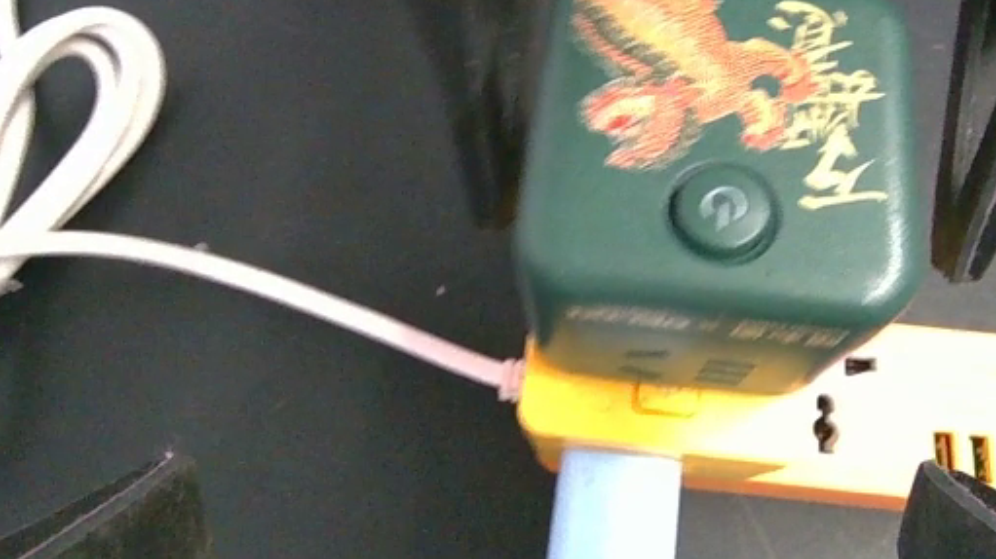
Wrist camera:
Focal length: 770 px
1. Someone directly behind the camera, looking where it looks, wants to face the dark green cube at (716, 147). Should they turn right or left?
right
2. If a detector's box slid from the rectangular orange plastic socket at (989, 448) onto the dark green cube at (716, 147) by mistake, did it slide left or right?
left
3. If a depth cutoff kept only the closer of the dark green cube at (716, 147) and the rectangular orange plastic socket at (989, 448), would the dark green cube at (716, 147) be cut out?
no
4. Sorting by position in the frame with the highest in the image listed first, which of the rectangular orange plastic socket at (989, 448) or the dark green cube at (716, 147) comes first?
the dark green cube
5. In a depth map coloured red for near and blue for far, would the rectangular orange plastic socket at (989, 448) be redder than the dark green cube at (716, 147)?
no
